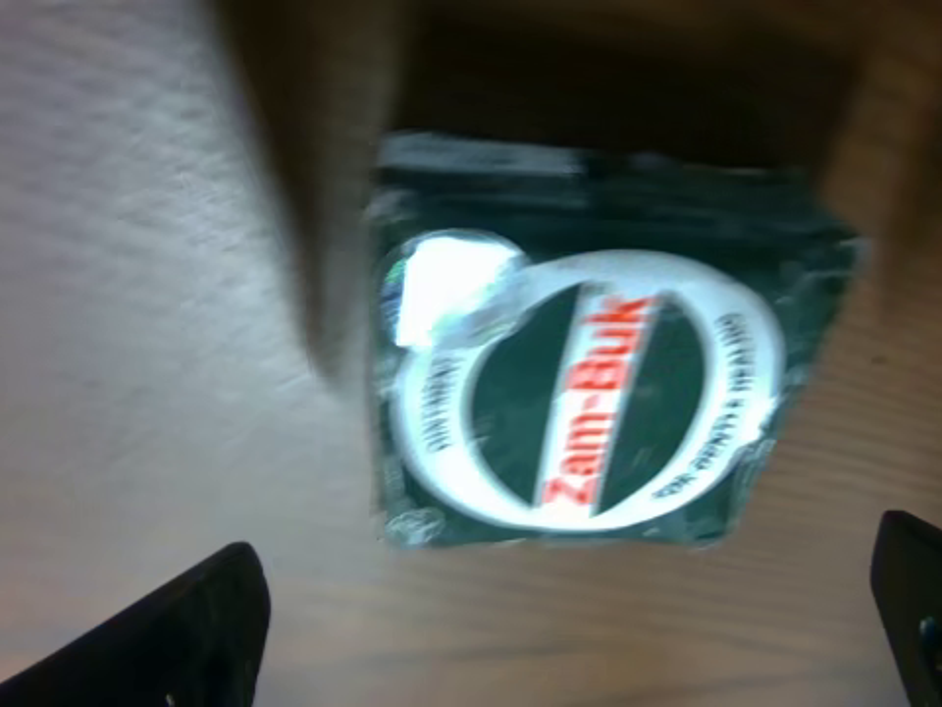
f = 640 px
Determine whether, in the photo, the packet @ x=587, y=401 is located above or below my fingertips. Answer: above
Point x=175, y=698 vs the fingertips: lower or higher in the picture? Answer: lower
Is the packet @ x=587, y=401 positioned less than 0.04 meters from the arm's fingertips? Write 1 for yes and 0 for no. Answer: 1
